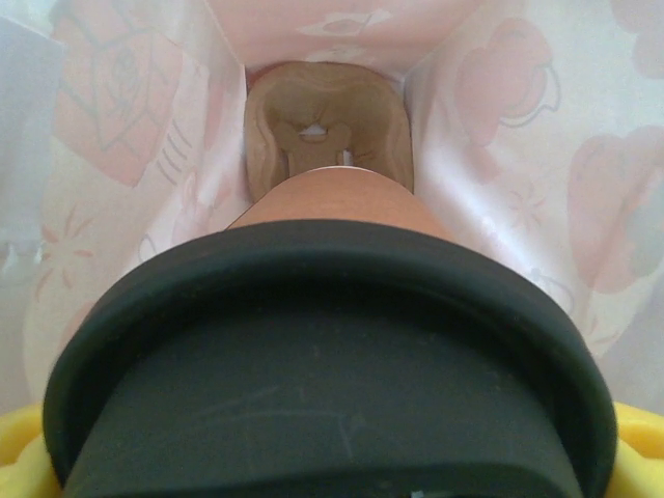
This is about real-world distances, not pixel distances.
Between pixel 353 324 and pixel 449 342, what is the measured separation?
16mm

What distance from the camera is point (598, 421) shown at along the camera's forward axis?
6.6 cm

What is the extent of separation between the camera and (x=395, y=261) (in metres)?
0.06

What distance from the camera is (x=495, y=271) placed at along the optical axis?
0.07 meters

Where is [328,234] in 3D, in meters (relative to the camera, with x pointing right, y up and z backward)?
(-0.001, 0.002, -0.063)

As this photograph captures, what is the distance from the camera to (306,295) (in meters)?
0.07

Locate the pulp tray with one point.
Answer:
[327, 130]

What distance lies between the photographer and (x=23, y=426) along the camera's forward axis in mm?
68

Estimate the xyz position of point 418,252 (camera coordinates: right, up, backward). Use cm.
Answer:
(1.3, -0.1, -6.4)

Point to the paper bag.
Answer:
[498,155]

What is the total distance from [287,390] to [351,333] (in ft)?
0.04

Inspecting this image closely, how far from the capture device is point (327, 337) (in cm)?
6.1

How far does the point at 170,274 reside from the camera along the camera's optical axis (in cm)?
6.2

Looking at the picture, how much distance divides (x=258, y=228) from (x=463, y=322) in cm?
3.7

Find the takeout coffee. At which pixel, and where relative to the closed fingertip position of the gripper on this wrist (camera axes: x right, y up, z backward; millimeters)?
[332, 341], offset (-1, 21, 32)

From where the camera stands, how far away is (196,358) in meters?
0.06
